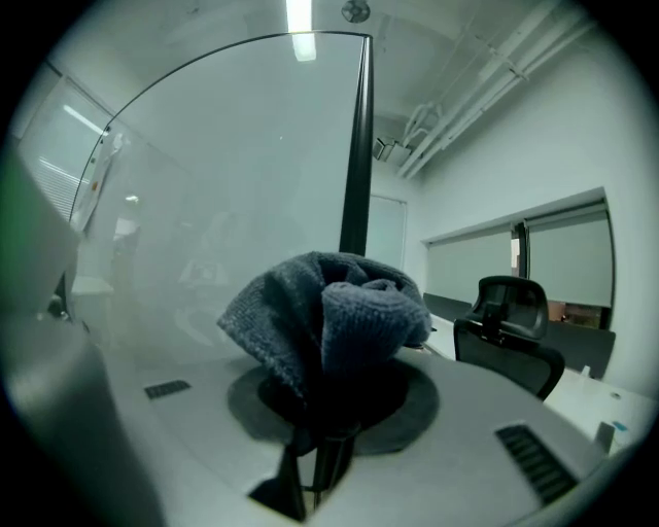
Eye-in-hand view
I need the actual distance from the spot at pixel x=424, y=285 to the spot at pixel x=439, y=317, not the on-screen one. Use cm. It's about 59.5 centimetres.
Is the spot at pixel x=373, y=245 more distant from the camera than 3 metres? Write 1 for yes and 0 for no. 0
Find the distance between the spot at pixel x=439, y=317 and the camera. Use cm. Estimated at 160.8 centimetres.
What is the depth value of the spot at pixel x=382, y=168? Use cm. Estimated at 225.6 centimetres.
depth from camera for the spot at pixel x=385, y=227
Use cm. Looks like 219.5 centimetres.
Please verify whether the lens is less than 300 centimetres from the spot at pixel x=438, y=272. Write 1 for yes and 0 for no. 1
